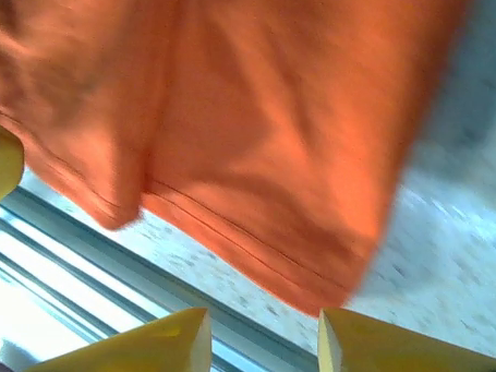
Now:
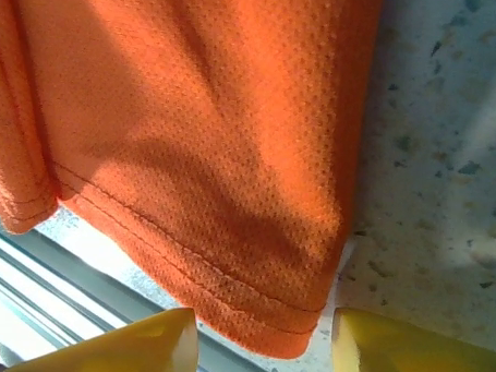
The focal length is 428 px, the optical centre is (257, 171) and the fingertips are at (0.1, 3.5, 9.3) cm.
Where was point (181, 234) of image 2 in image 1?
[265, 236]
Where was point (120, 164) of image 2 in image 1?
[221, 187]
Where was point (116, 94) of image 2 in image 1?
[231, 142]
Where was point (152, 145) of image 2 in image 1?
[251, 178]
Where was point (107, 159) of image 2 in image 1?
[210, 183]
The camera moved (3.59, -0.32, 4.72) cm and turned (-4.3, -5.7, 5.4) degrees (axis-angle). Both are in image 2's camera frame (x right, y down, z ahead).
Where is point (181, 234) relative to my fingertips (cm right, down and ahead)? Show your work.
Match in image 1: (265, 236)
Lens distortion: small
Corrected for the turn = (265, 236) rotated by (4.3, 5.7, -5.4) degrees = (312, 201)
Disparity in x = 312 - 181 = 131 px
Pixels from centre = 312 - 257 = 55 px
Depth = (focal length * move right - pixels from centre * move ahead) / disparity = (428 * 3.59 - 55 * 4.72) / 131 = (1536.52 - 259.6) / 131 = 1276.92 / 131 = 9.7 cm
Right of the camera = (x - centre x) * depth / focal length = (181 - 257) * 9.7 / 428 = -1.7 cm
Down from the camera = (y - centre y) * depth / focal length = (234 - 171) * 9.7 / 428 = 1.4 cm
From the fingertips = (right, down, depth) - fingertips = (-1.7, 1.4, 9.7) - (0.1, 3.5, 9.3) = (-1.8, -2.1, 0.4) cm
Is that point where the fingertips would close? maybe
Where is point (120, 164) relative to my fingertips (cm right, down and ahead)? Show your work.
Match in image 1: (221, 187)
Lens distortion: small
Corrected for the turn = (221, 187) rotated by (4.3, 5.7, -5.4) degrees = (264, 156)
Disparity in x = 264 - 120 = 144 px
Pixels from centre = 264 - 257 = 7 px
Depth = (focal length * move right - pixels from centre * move ahead) / disparity = (428 * 3.59 - 7 * 4.72) / 144 = (1536.52 - 33.04) / 144 = 1503.48 / 144 = 10.4 cm
Right of the camera = (x - centre x) * depth / focal length = (120 - 257) * 10.4 / 428 = -3.3 cm
Down from the camera = (y - centre y) * depth / focal length = (164 - 171) * 10.4 / 428 = -0.2 cm
From the fingertips = (right, down, depth) - fingertips = (-3.3, -0.2, 10.4) - (0.1, 3.5, 9.3) = (-3.4, -3.7, 1.1) cm
Is that point where the fingertips would close? no
